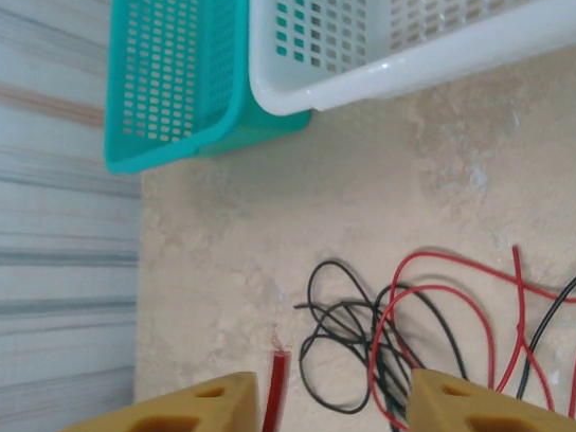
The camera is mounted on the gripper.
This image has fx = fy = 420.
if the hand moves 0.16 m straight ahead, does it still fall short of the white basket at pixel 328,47 Yes
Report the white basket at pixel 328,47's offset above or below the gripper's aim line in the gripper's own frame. Up 0.061 m
